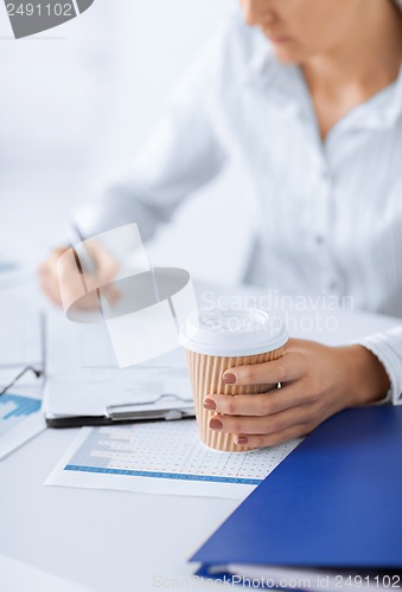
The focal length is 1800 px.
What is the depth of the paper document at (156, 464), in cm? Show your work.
Opposite edges: (66, 449), (279, 464)
Actual size ≈ 17.8 cm
Apparent size = √((279 − 66)² + (464 − 449)²) = 214 px
Distance from the camera = focal length × actual size ÷ apparent size = 1800 × 17.8 ÷ 214 = 149.7 cm
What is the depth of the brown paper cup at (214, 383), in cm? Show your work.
Opposite edges: (234, 356), (234, 452)
Actual size ≈ 7.9 cm
Apparent size = 452 − 356 = 96 px
Distance from the camera = focal length × actual size ÷ apparent size = 1800 × 7.9 ÷ 96 = 148.1 cm
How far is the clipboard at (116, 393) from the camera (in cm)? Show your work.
Opposite edges: (43, 401), (191, 390)
Actual size ≈ 13.2 cm
Apparent size = √((191 − 43)² + (401 − 390)²) = 148 px
Distance from the camera = focal length × actual size ÷ apparent size = 1800 × 13.2 ÷ 148 = 160.5 cm
